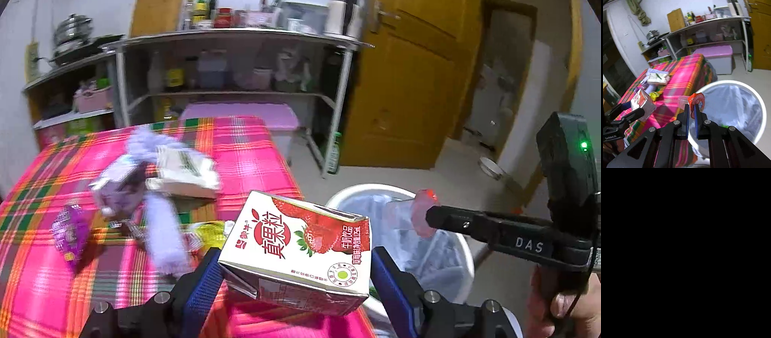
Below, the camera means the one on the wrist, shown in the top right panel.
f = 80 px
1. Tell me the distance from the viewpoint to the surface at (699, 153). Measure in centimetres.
14.6 centimetres
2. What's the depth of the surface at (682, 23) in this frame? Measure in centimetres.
105.3 centimetres
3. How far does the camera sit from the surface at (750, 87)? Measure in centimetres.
19.5 centimetres
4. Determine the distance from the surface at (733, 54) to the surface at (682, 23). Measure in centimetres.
102.2 centimetres
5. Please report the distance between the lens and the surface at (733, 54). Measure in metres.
1.185 metres
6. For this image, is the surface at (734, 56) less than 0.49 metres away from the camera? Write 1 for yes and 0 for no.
0
